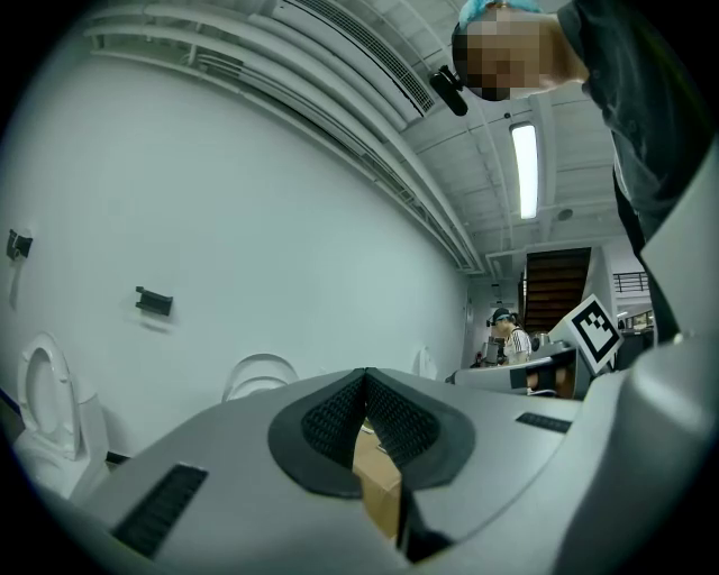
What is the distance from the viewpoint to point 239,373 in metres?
0.588

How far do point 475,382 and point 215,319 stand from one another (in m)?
1.035

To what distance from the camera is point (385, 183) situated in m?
1.607

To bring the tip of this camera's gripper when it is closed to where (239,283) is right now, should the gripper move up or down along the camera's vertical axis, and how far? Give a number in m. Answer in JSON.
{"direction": "up", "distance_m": 0.066}

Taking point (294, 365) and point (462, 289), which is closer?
point (294, 365)

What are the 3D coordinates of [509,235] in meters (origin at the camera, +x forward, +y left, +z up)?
(2.195, -2.398, 0.827)

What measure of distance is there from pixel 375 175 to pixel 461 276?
116.50 inches

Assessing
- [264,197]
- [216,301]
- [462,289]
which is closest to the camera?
[216,301]

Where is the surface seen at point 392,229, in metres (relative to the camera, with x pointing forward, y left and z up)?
(1.747, -0.324, 0.602)

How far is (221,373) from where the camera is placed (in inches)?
27.08

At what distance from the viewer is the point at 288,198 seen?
990 mm

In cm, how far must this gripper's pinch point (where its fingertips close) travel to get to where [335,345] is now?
115.8

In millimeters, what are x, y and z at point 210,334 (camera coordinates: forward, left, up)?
(678, 773, -247)

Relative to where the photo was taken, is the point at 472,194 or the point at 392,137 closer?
the point at 392,137

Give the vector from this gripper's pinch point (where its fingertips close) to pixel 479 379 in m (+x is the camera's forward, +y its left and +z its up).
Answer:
(0.022, -0.104, -0.036)

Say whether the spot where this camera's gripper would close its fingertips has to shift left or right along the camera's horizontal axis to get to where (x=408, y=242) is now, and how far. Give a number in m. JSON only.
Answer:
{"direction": "right", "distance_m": 0.542}

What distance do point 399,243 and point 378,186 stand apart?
647mm

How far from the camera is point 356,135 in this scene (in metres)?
1.070

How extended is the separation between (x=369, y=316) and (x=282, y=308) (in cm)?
72.7

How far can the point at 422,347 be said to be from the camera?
205.1cm

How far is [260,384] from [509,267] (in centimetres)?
432.0

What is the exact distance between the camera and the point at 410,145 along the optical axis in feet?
4.563

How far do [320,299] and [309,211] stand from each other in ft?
2.019

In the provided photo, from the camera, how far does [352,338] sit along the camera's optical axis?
129.1 centimetres

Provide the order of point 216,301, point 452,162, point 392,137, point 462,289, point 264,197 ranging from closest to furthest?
1. point 216,301
2. point 264,197
3. point 392,137
4. point 452,162
5. point 462,289

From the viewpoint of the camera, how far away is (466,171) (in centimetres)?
149.4

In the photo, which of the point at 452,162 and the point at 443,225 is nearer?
the point at 452,162
